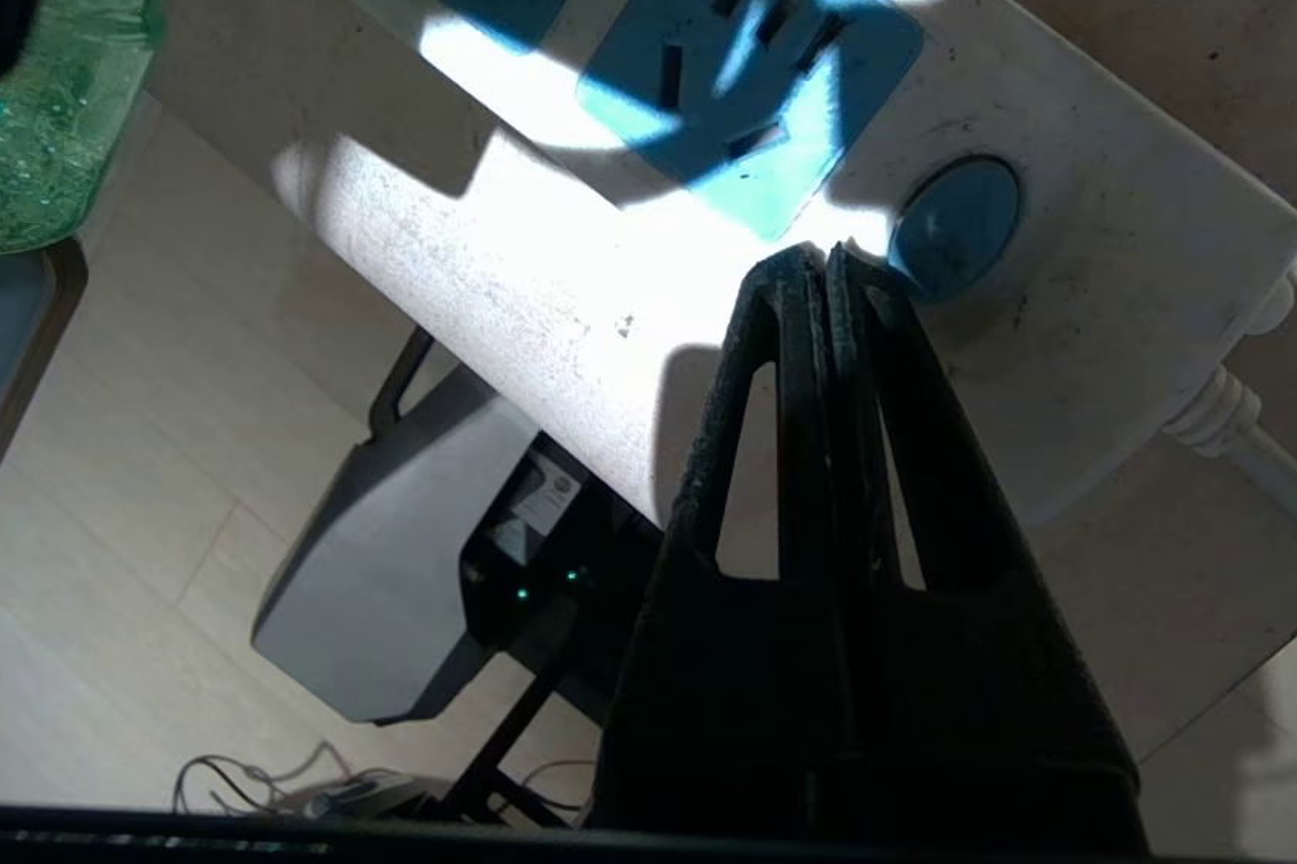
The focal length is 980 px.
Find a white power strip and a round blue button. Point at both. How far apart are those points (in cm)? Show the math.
White power strip: at (1088, 334), depth ≈ 12.3 cm
Round blue button: at (959, 216), depth ≈ 12.4 cm
Offset across the image ≈ 2.2 cm
Depth offset = 12.4 - 12.3 = 0.1 cm
Total distance = √(offset across the image² + depth offset²) = √(2.2² + 0.1²) = 2.2 cm
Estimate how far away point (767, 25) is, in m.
0.13
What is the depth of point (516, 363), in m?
0.18
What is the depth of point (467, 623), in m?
0.73
